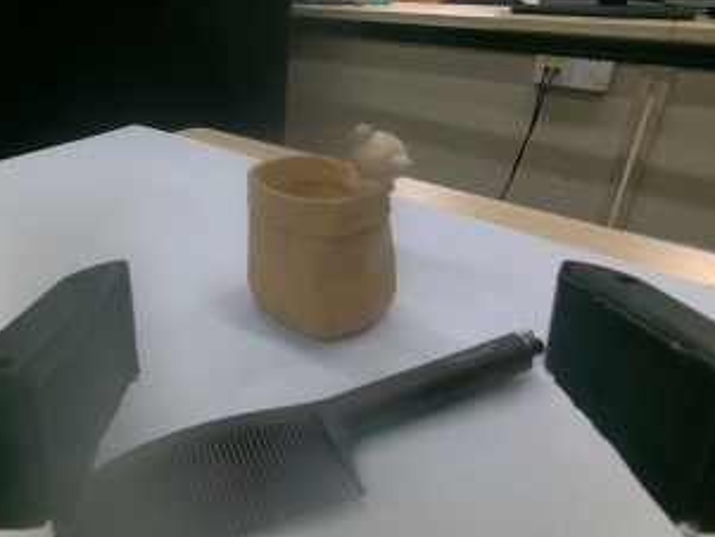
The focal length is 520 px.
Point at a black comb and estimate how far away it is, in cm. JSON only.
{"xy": [255, 469], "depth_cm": 19.6}
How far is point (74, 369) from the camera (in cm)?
7.2
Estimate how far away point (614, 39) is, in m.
1.114
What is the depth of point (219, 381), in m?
0.248
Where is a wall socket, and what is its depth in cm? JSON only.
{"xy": [583, 74], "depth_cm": 123.1}
